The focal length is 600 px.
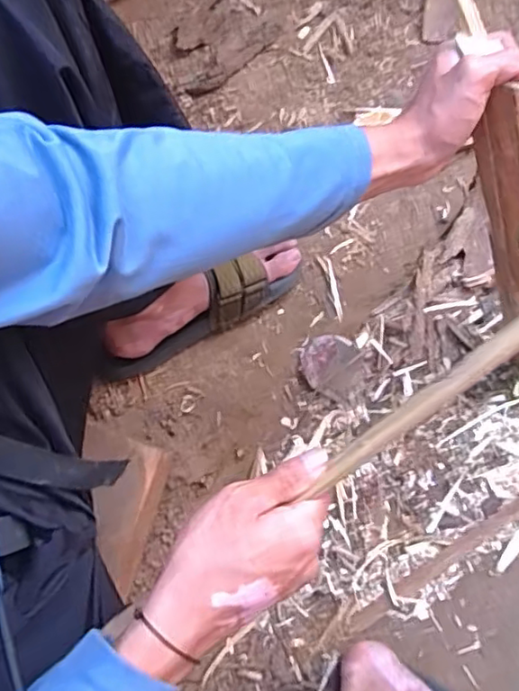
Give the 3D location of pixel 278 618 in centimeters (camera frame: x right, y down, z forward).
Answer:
(2.6, 33.1, 75.9)

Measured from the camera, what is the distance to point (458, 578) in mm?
722

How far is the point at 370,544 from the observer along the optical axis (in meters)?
0.73

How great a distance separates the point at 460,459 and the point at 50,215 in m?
0.64

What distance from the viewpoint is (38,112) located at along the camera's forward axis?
0.31 metres

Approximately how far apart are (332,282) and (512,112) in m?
0.35

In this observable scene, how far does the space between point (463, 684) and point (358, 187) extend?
58.2cm

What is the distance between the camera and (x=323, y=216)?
40.7cm

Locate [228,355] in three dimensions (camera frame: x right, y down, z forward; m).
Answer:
(-0.035, 0.011, 0.724)

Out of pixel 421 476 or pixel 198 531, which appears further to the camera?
pixel 421 476

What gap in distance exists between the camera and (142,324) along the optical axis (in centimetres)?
64.1

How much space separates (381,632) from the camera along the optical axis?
73.1cm

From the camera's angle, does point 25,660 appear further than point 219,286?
No

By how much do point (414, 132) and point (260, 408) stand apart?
1.380 ft

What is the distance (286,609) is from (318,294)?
1.273 feet

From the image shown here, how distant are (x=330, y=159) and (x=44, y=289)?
19.7cm

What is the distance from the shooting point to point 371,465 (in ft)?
2.50

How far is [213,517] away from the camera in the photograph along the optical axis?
1.191ft

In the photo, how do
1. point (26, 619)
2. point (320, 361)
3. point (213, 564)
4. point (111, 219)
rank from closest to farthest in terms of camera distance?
point (111, 219), point (213, 564), point (26, 619), point (320, 361)

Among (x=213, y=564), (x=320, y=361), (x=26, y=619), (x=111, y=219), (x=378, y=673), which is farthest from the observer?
(x=320, y=361)

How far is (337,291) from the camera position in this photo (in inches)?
29.24

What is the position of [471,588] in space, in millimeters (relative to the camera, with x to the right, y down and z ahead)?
(251, 285, 711)

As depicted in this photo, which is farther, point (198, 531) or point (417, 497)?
point (417, 497)
